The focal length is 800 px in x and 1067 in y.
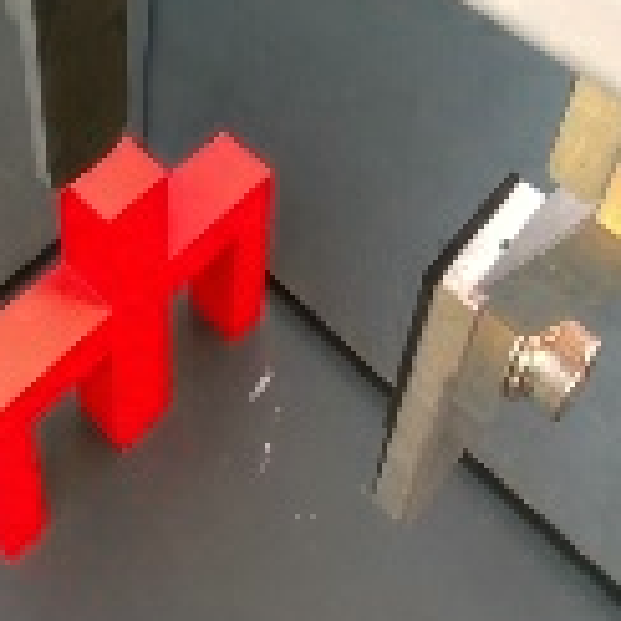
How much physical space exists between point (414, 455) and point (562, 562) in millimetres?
237

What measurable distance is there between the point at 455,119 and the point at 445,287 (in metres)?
0.278

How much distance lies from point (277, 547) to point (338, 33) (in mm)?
194

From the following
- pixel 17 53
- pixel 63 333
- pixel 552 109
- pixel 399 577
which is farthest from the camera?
pixel 17 53

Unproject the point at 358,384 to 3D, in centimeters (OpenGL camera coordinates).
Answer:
(2.2, -2.7, -38.9)

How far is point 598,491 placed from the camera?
34.3 centimetres

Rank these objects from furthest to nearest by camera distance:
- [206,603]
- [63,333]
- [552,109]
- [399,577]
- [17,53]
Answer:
[17,53] > [552,109] > [399,577] > [206,603] > [63,333]

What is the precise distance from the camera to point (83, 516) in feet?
1.072

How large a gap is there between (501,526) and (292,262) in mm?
136

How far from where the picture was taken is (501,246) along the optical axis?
0.122m

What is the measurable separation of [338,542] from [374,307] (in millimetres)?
90

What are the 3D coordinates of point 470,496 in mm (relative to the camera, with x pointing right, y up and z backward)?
(69, -62, -361)

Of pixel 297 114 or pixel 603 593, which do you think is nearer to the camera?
pixel 603 593

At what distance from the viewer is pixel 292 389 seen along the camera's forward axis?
0.381 metres

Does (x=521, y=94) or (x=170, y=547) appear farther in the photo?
(x=521, y=94)

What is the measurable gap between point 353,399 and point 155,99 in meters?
0.172

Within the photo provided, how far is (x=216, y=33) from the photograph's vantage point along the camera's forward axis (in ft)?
1.439

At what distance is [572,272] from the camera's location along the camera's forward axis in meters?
0.109

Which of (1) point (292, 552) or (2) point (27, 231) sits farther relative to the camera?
(2) point (27, 231)

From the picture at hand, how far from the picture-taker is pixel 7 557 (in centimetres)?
31.0

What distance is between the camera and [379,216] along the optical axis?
39.2 cm

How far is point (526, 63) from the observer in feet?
1.235

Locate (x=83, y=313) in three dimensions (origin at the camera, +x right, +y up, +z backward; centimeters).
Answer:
(-8.6, 0.0, -29.8)
